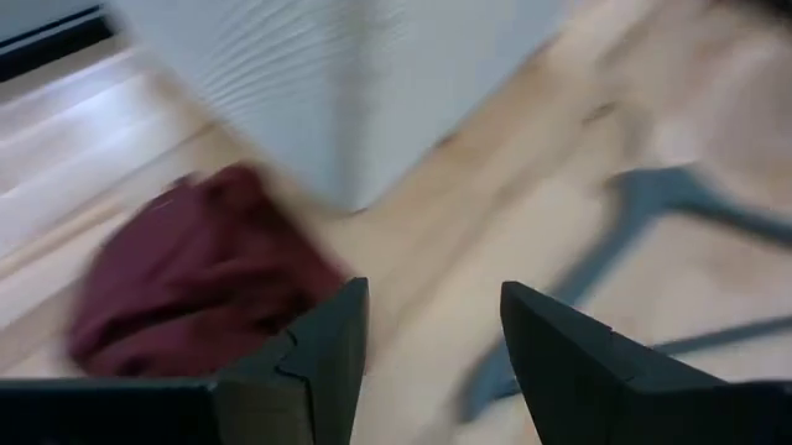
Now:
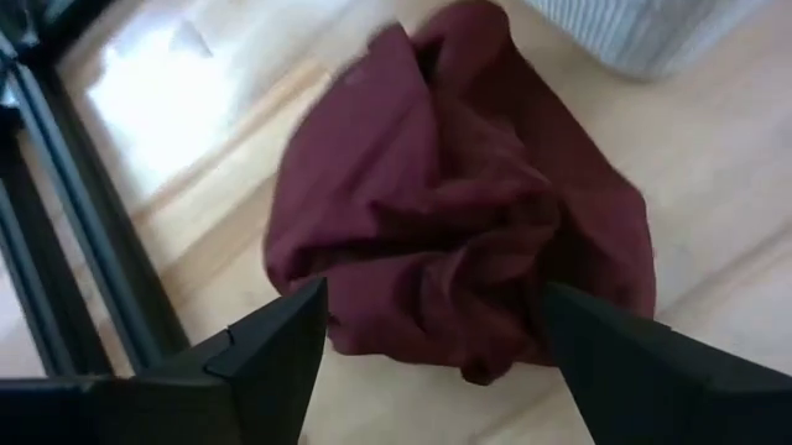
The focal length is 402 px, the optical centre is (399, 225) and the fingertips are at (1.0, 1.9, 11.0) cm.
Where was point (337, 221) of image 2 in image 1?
[143, 298]
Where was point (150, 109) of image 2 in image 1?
out of view
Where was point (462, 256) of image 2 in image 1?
[231, 308]
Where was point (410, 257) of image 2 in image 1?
[196, 313]
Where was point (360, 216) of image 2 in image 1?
[161, 292]
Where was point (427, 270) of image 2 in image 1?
[210, 318]
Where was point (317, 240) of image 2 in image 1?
[127, 313]
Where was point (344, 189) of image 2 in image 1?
[150, 276]
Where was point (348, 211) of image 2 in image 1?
[152, 290]
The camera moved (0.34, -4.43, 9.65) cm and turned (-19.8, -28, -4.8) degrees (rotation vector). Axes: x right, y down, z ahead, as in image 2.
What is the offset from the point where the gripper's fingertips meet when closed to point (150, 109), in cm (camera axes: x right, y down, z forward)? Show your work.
Same point in image 1: out of view, so can't triangulate
Estimated depth ≈ 26.3 cm
Right of the camera ≈ -16.5 cm
Down from the camera ≈ -7.7 cm
From the fingertips = (right, down, depth) - fingertips = (-16.5, -7.7, 26.3) - (1.0, 1.9, 11.0) = (-17.5, -9.6, 15.3) cm
Between the fingers? no
